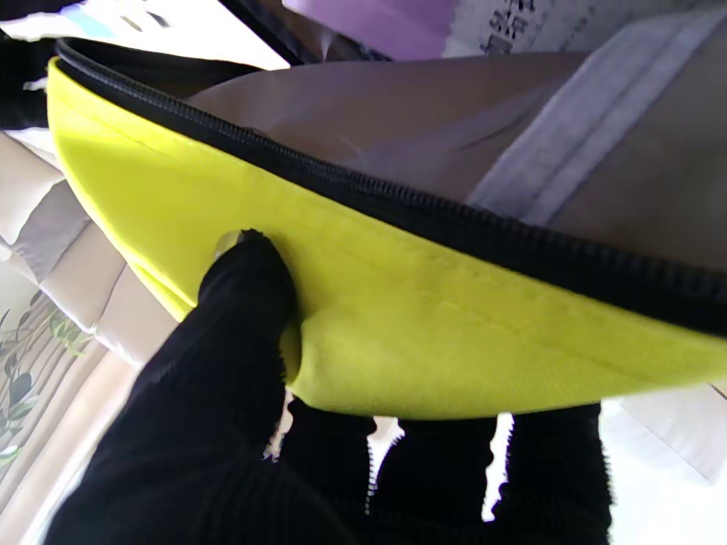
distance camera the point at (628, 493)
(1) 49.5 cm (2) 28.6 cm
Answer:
(1) 49.5 cm
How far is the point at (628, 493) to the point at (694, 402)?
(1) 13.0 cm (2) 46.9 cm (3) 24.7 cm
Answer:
(1) 13.0 cm
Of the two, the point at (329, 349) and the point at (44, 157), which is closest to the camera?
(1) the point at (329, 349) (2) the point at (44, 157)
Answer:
(1) the point at (329, 349)
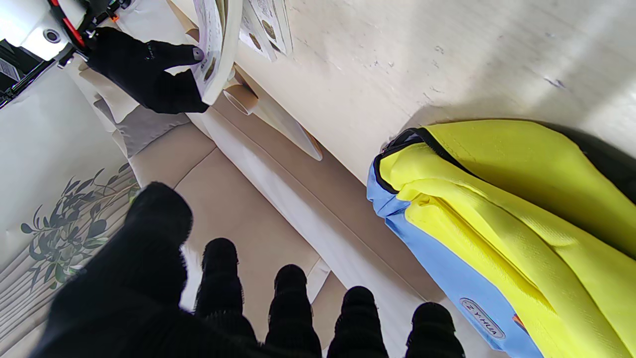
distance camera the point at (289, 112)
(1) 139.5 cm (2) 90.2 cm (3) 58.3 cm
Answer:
(3) 58.3 cm
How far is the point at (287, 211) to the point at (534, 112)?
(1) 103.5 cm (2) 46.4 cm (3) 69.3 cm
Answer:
(2) 46.4 cm
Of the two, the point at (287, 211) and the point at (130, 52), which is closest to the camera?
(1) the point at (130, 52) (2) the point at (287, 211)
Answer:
(1) the point at (130, 52)
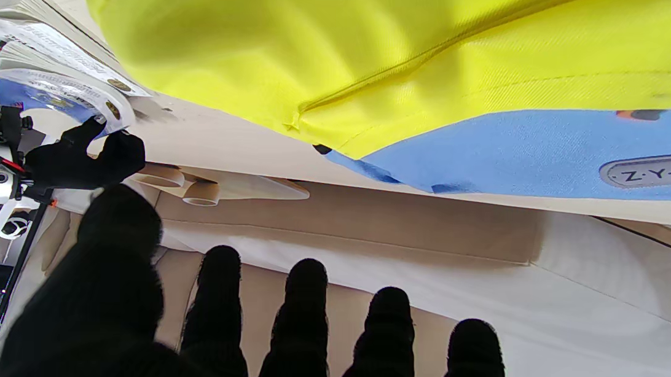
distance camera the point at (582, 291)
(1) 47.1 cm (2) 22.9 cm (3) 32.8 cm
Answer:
(1) 47.1 cm
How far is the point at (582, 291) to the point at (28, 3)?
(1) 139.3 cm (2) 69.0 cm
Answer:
(2) 69.0 cm
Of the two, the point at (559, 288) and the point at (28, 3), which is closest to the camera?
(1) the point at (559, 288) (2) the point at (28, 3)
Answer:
(2) the point at (28, 3)
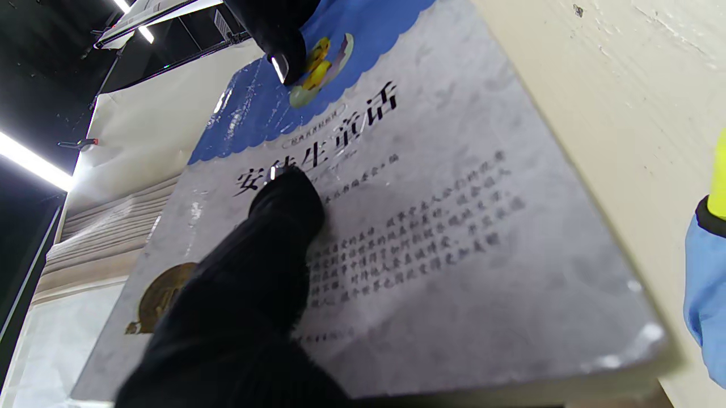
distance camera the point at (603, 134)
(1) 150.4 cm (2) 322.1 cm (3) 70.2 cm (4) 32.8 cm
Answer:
(4) 32.8 cm
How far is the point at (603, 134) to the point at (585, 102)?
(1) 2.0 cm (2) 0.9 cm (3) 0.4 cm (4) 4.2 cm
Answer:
(4) 4.2 cm
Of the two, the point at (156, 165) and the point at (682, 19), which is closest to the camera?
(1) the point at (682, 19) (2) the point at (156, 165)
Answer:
(1) the point at (682, 19)
